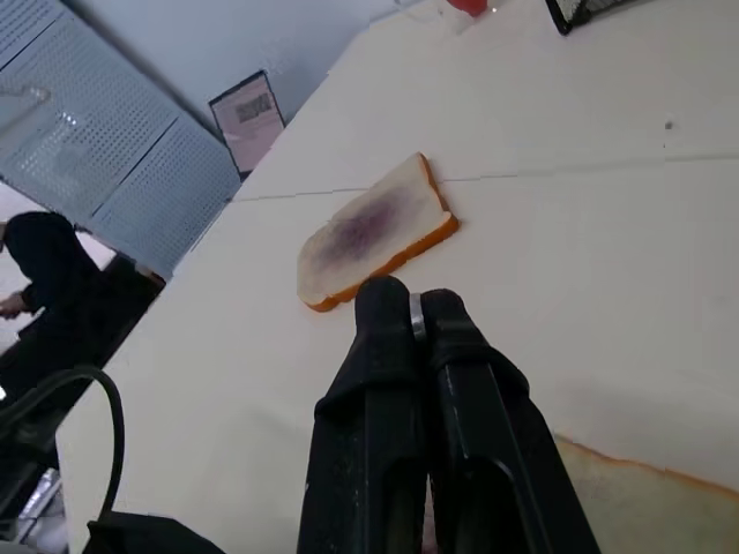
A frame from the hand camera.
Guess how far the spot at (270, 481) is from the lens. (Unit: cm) Estimated at 26.9 cm.
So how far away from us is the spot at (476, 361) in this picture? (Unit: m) 0.070 m.
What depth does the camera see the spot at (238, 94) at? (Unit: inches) About 41.5 in.
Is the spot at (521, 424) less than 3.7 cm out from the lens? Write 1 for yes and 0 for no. 0
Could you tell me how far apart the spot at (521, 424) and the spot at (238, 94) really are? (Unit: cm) The distance is about 113.2 cm.
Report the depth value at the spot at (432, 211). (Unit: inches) Maybe 12.0 in.
